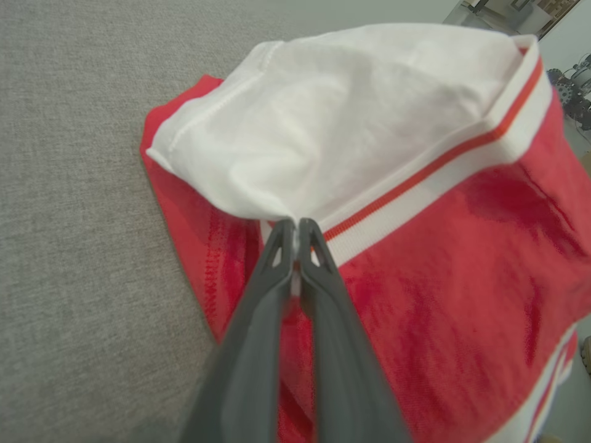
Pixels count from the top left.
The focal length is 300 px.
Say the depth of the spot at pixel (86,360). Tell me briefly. The depth of the spot at pixel (86,360) is 0.098 m.
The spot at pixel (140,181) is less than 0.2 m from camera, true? yes
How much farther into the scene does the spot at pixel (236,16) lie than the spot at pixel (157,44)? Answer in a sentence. The range offset of the spot at pixel (236,16) beyond the spot at pixel (157,44) is 0.074 m.
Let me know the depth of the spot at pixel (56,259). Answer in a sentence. Judging by eye, the spot at pixel (56,259) is 0.106 m from the camera.
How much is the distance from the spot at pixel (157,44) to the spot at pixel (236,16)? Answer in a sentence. The spot at pixel (157,44) and the spot at pixel (236,16) are 0.108 m apart.
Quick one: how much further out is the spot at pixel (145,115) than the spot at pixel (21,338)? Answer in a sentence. The additional distance from the camera to the spot at pixel (145,115), beyond the spot at pixel (21,338), is 0.064 m.
